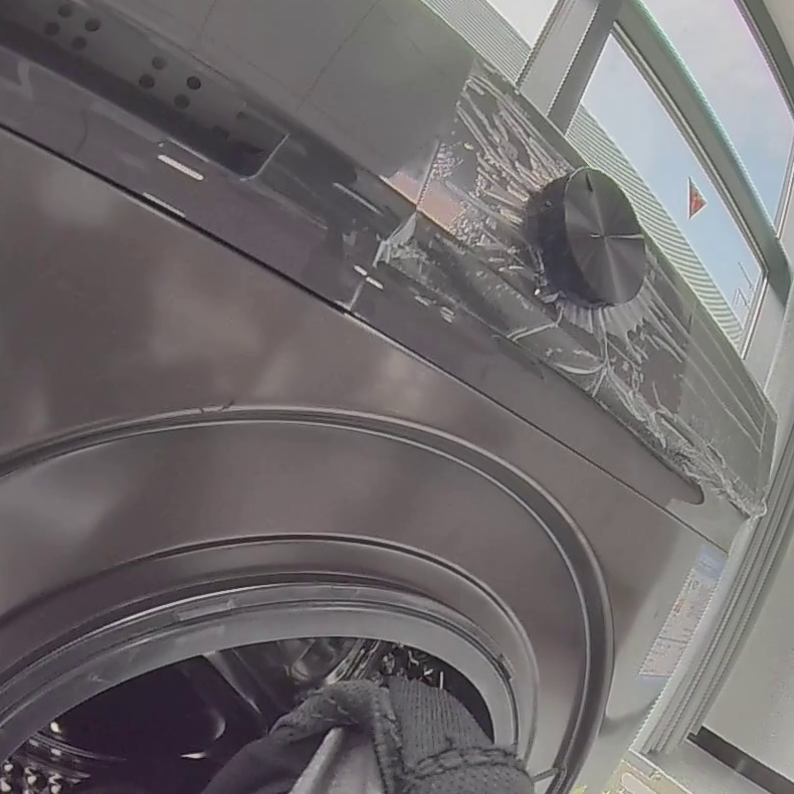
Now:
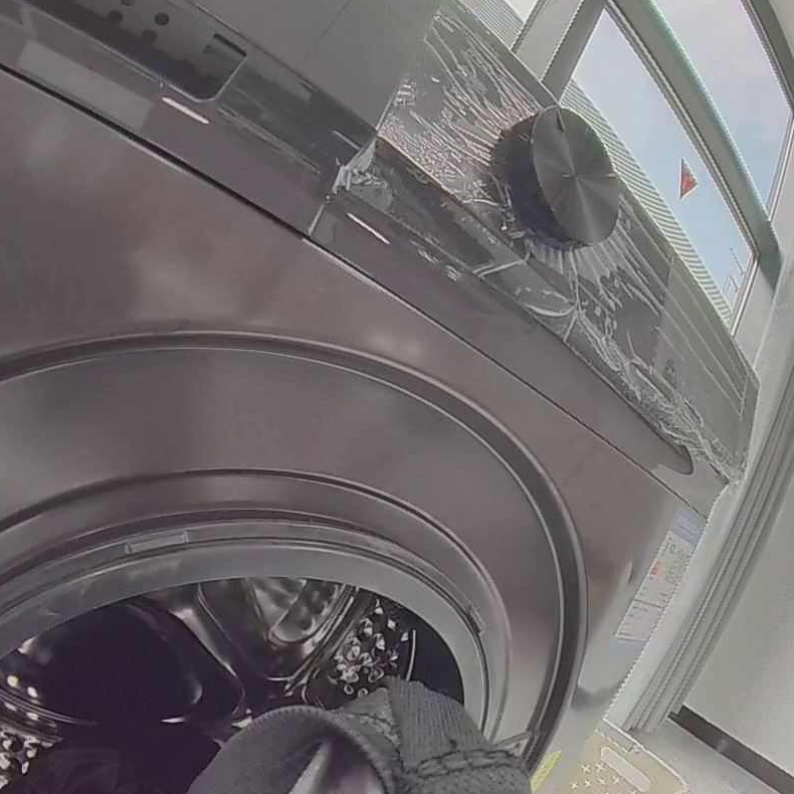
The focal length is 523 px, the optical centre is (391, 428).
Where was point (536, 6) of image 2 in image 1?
[542, 32]
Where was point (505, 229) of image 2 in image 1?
[537, 294]
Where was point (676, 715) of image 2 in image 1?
[695, 736]
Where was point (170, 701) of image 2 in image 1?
[193, 736]
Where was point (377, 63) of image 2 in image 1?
[412, 133]
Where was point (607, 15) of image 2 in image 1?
[612, 38]
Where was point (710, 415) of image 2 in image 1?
[732, 456]
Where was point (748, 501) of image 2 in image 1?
[762, 523]
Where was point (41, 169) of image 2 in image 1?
[81, 249]
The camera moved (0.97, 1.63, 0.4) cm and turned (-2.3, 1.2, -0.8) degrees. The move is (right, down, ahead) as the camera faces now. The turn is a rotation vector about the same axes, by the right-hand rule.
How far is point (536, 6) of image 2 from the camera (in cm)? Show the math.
In image 1: (542, 32)
Lens distortion: too large to triangulate
Depth: about 106.7 cm
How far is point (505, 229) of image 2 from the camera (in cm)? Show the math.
In image 1: (537, 294)
Lens distortion: too large to triangulate
Depth: about 19.0 cm
